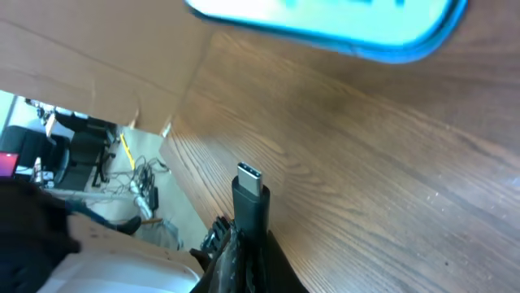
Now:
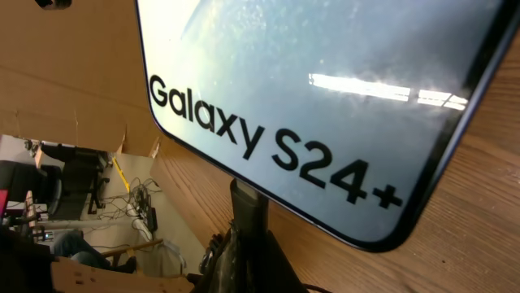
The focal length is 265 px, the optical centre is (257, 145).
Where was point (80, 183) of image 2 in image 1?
[87, 155]
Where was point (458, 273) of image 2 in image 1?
[460, 277]
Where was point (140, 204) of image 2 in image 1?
[143, 182]
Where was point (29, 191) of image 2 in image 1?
[38, 158]
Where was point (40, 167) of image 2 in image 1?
[50, 135]
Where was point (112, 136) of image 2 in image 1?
[126, 109]
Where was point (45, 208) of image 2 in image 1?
[51, 176]
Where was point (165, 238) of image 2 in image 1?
[165, 217]
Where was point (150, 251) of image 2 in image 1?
[149, 229]
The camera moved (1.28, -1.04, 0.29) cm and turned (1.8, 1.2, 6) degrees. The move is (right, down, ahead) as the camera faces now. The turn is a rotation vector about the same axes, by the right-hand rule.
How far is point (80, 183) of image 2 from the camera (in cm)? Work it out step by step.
Match in image 1: (87, 155)
Lens distortion: small
With the camera's turn undone = (87, 155) rotated by (-1.8, -1.2, -6) degrees = (81, 182)
Parallax in x = 81 − 80 = 1 px, too small to triangulate
Depth by eye ≈ 330.6 cm
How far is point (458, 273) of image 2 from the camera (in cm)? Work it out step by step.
Match in image 1: (460, 277)
Lens distortion: small
With the camera's turn undone = (460, 277) rotated by (-1.8, -1.2, -6) degrees = (467, 263)
Parallax in y = 263 − 273 = -10 px
Pixels from centre = 263 − 145 = 118 px
Depth = (focal length × move down − pixels from centre × move ahead) / parallax = (265 × (-1.04) − 118 × 0.29) / (-10) = (-275.6 − 34.22) / (-10) = -309.82 / (-10) = 31.0 cm
